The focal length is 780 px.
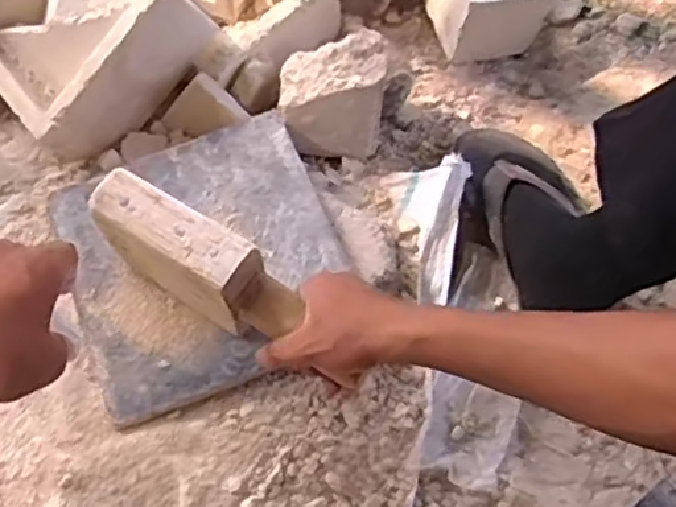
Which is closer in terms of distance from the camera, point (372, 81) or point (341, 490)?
point (341, 490)

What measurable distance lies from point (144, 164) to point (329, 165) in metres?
0.192

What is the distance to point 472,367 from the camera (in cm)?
51.3

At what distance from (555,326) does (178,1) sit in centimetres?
48.6

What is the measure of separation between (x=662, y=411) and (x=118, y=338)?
1.452 feet

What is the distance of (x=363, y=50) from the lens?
790 mm

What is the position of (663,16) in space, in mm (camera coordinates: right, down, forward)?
(382, -279, 942)

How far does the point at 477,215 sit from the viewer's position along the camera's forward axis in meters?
0.801

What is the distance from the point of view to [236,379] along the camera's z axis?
668 millimetres

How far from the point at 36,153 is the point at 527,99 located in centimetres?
54.5

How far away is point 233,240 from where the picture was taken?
1.945 feet

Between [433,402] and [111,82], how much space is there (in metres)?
0.438

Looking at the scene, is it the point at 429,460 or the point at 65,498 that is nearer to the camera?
the point at 65,498

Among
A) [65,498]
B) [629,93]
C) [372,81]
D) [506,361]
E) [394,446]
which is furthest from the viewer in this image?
[629,93]

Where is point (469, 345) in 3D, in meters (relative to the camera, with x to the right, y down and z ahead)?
(0.084, 0.059, 0.505)

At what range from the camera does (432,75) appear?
35.56 inches

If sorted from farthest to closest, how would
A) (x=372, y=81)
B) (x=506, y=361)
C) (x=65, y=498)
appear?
1. (x=372, y=81)
2. (x=65, y=498)
3. (x=506, y=361)

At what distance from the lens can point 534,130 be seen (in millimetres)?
869

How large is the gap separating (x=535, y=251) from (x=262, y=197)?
0.844ft

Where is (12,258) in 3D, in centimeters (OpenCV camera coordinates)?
(-16.5, 0.2, 38.8)

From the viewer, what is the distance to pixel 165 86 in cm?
81.2

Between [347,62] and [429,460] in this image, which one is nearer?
[429,460]

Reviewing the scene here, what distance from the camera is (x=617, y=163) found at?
607mm
